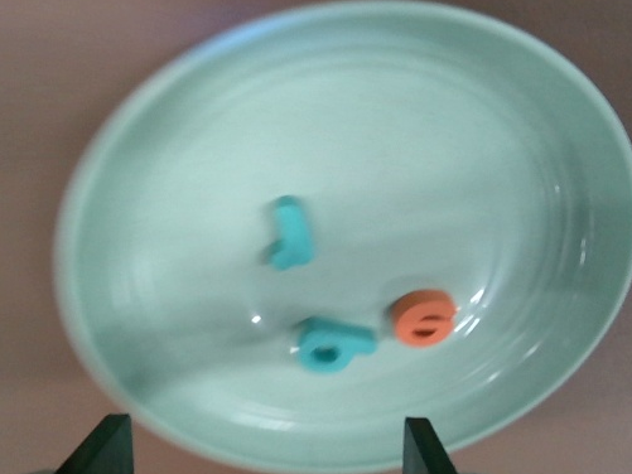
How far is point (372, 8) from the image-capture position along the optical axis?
12.4 centimetres

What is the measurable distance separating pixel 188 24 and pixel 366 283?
4.36 inches

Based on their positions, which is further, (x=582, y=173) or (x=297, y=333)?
(x=297, y=333)

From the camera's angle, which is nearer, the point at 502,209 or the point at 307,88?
the point at 307,88

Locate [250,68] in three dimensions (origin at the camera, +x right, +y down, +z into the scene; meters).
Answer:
(-0.019, -0.048, 0.140)

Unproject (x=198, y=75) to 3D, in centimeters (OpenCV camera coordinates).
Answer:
(-3.2, -4.4, 13.3)

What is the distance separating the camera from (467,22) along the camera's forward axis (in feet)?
0.419

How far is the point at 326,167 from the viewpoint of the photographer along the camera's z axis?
16.6cm

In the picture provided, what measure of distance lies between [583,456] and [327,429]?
15.9 cm

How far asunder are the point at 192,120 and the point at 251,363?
0.110 meters

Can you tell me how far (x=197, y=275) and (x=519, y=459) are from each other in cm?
21.5

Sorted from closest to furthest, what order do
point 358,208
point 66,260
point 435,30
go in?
point 435,30, point 66,260, point 358,208

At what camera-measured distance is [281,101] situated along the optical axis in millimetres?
152

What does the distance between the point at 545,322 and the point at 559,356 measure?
0.051 ft

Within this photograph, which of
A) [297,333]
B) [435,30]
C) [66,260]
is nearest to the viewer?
[435,30]

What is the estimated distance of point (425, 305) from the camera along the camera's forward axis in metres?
0.196

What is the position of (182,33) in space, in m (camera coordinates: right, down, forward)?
(-0.040, -0.061, 0.146)

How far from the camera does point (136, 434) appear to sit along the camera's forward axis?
24.3cm

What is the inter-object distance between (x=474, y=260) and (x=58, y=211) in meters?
0.157

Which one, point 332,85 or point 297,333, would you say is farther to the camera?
point 297,333

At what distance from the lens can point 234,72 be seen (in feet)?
0.457

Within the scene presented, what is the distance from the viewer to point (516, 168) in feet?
0.555

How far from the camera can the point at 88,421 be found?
0.236m
